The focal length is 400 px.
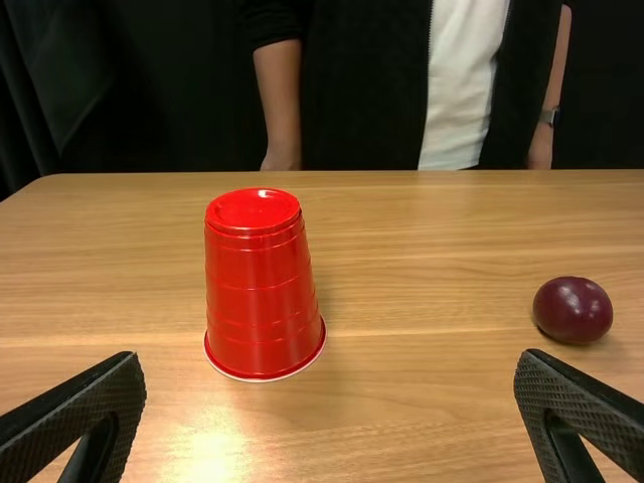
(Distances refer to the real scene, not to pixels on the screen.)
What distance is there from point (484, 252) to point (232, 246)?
0.291 m

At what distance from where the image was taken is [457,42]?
57.5 cm

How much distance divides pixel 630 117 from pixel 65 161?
1019 mm

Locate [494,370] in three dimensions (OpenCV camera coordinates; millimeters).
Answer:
(123, 96, 285)

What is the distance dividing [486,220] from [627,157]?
495 millimetres

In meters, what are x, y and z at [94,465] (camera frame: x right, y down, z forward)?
(-0.038, 0.037, 0.065)

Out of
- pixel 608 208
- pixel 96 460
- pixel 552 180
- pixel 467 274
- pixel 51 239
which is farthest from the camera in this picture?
pixel 552 180

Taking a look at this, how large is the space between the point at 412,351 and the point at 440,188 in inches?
12.64

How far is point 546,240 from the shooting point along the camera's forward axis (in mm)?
440

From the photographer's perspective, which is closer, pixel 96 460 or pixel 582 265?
pixel 96 460

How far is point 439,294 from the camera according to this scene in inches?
14.17

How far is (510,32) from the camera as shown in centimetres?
57.2

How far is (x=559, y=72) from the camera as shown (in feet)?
2.135

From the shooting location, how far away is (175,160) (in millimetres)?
686

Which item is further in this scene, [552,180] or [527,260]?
[552,180]

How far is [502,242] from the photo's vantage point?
1.442 feet

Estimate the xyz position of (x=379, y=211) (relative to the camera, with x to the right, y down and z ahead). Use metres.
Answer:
(0.069, -0.035, 0.499)

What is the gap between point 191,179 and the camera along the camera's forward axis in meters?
0.584

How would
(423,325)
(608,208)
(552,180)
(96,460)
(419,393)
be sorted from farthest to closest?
1. (552,180)
2. (608,208)
3. (423,325)
4. (419,393)
5. (96,460)

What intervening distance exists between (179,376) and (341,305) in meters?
0.142

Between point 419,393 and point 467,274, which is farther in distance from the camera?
point 467,274

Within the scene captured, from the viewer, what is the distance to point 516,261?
406 mm

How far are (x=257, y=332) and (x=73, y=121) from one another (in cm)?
58.2
